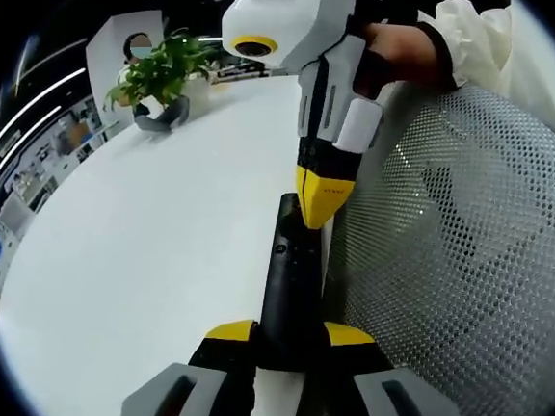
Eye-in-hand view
which is deeper the black remote control at column 289, row 273 or the white table at column 146, row 223
Reply in plain English.
Answer:
Of the black remote control at column 289, row 273 and the white table at column 146, row 223, the more remote from the camera is the white table.
The potted plant at column 162, row 75 is how far from the camera? Reply in plain English.
Answer:
From the viewpoint of this photo, the potted plant at column 162, row 75 is 43.4 centimeters away.
between the surface at column 189, row 71 and the surface at column 233, row 298 which is further from camera
Reply in plain English.
Answer:
Measured from the camera, the farther of the surface at column 189, row 71 and the surface at column 233, row 298 is the surface at column 189, row 71.
